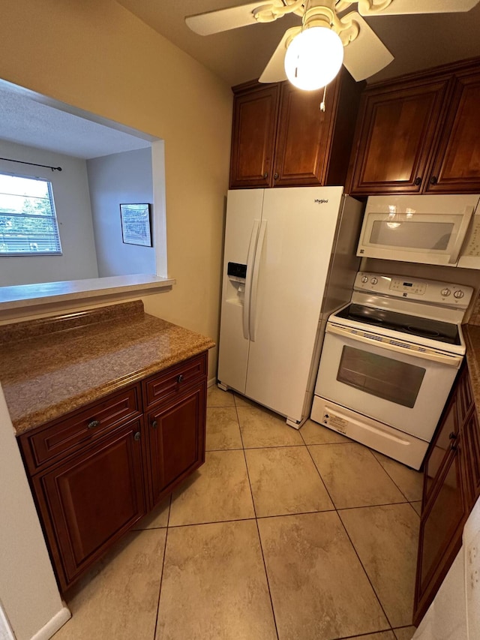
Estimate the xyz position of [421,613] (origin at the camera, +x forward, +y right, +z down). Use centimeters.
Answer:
(101, 70, 113)

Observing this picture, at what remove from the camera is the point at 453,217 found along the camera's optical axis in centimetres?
158

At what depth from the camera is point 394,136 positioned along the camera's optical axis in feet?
5.46

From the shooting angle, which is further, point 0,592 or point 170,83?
point 170,83

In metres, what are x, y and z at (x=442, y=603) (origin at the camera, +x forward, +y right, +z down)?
(0.77, 0.59, 0.83)

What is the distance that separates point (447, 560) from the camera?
2.84 ft

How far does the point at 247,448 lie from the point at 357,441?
84cm

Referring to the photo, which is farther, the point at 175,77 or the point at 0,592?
the point at 175,77

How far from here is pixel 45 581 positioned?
917 millimetres

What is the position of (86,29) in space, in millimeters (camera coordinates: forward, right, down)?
(1183, -687, -1300)

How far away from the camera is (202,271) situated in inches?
84.1

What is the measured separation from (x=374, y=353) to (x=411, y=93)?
1.59m

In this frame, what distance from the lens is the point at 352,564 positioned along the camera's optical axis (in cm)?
128

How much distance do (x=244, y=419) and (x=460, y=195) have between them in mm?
2099

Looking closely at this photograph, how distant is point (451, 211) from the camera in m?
1.58

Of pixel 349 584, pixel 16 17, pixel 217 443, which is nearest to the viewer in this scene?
pixel 16 17

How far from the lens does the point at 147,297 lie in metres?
1.77

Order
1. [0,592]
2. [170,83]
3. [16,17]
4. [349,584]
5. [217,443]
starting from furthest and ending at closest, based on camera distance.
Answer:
[217,443]
[170,83]
[349,584]
[16,17]
[0,592]

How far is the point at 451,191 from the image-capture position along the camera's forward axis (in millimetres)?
1574

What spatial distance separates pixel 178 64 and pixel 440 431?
267 cm

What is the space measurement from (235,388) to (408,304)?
158cm

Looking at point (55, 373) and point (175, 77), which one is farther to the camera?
point (175, 77)

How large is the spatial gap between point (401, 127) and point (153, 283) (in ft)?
6.03
